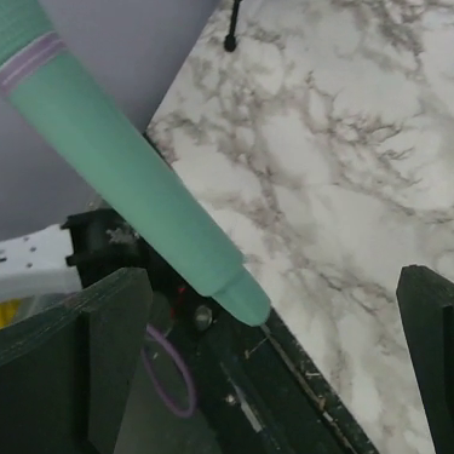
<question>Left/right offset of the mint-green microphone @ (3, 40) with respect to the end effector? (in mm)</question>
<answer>Something like 106 millimeters to the left.</answer>
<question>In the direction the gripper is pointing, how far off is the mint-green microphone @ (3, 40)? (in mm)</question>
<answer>Around 89 millimeters to go.</answer>
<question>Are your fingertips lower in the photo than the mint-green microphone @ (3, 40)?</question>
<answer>Yes.</answer>
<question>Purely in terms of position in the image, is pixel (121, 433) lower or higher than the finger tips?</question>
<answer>Pixel (121, 433) is lower in the image.</answer>
